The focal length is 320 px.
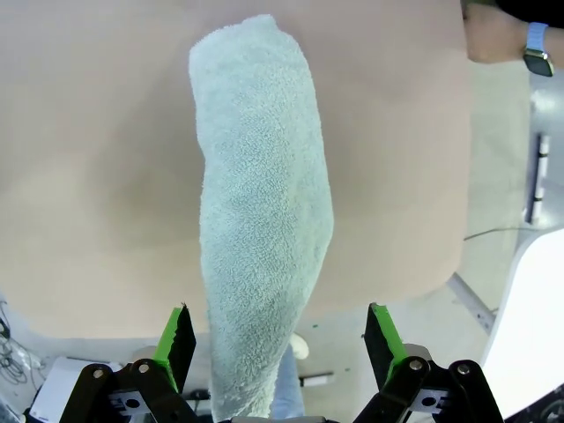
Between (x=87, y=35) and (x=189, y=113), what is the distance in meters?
0.127

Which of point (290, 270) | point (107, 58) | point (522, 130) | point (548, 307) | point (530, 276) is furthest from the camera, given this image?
point (522, 130)

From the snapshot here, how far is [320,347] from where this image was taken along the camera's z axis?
5.138ft

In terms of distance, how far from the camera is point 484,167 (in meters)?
1.244

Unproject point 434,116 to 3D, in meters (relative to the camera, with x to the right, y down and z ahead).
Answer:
(0.143, -0.097, 0.269)

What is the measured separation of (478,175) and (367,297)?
1243 mm

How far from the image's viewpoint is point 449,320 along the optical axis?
5.313ft

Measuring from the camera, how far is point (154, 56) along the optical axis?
0.756 feet

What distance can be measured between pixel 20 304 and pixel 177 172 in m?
0.310

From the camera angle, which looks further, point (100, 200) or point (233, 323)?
point (100, 200)

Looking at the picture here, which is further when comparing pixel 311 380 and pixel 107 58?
pixel 311 380

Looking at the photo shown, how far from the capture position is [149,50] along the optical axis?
22.8 cm

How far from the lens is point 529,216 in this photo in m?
1.378

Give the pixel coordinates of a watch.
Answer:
[533, 40]

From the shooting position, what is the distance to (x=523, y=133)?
1194 mm

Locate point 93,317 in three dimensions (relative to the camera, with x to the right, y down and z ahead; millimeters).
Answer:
(-230, 120, 331)

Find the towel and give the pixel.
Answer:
(259,194)

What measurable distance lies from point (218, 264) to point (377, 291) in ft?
0.807

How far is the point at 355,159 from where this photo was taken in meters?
0.280
